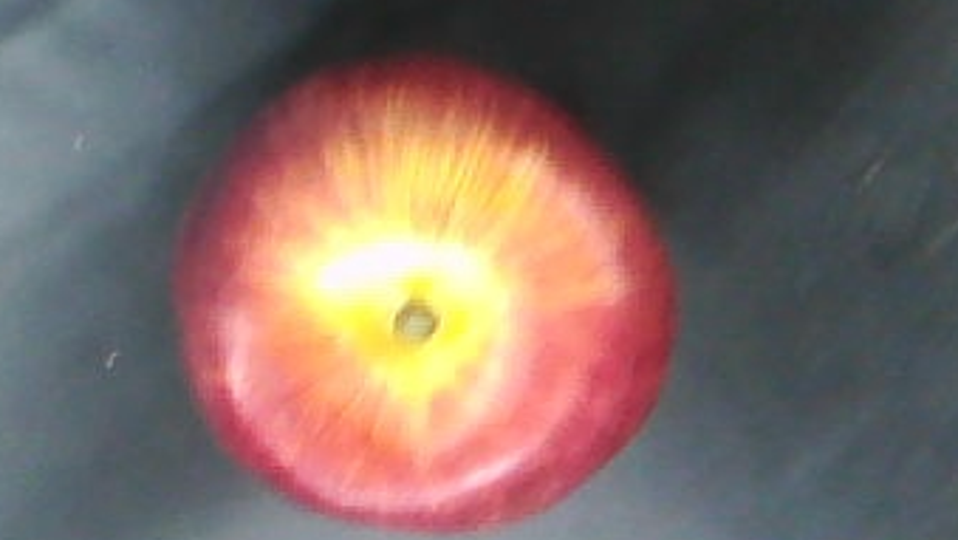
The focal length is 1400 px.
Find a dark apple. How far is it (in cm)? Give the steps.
Location: (428, 284)
Edge pixels: (245, 130), (589, 473)
Span in the image = √((589 − 245)² + (473 − 130)²) = 486 px
Real span ≈ 7.6 cm
Depth = focal length × real span ÷ span in the image = 1400 × 7.6 ÷ 486 = 21.9 cm
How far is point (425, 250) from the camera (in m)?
0.20
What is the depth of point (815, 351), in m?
0.28
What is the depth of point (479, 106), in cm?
22.0
